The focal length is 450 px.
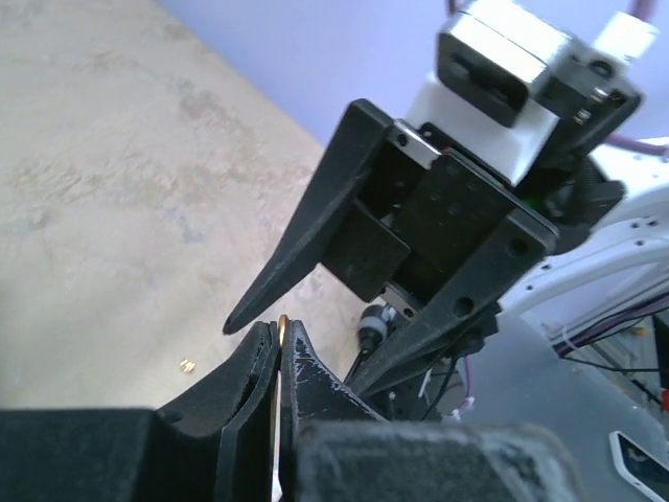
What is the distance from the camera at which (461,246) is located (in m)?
0.209

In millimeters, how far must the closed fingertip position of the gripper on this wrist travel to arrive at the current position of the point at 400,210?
98

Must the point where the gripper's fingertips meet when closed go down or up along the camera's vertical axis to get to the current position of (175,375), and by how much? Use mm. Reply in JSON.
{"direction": "down", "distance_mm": 92}

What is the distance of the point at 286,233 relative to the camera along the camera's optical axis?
21.0cm

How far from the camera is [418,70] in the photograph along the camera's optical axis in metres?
0.689

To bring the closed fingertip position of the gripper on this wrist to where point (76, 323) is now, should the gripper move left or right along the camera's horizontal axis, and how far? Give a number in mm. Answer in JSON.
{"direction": "left", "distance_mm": 218}

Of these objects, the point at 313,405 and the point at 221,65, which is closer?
the point at 313,405

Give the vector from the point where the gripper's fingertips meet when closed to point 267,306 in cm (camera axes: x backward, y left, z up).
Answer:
(-7.0, 1.5, -0.1)

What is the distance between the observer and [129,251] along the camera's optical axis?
46.5 centimetres

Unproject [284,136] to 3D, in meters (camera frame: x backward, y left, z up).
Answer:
(-0.748, 0.084, 0.191)

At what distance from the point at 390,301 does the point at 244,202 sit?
39.4 cm

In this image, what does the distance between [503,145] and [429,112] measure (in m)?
0.036

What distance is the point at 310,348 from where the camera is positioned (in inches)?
4.44

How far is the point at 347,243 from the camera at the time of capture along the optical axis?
24.4 centimetres

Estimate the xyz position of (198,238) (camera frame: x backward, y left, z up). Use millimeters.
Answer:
(-526, 163, 14)

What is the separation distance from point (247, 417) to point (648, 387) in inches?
41.63

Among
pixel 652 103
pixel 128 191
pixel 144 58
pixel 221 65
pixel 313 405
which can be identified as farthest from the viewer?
pixel 221 65

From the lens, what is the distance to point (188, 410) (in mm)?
74

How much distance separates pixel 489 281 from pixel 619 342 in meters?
0.920

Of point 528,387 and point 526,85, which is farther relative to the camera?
point 528,387

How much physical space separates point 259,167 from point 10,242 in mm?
346

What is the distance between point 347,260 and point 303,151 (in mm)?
536

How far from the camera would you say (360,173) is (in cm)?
20.7

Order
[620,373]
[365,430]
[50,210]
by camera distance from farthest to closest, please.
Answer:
[620,373], [50,210], [365,430]

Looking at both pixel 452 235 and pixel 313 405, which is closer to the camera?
pixel 313 405

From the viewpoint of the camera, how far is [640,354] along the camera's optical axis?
0.957 m

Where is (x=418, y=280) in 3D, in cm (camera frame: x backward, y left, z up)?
(-23.6, -4.3, -1.6)
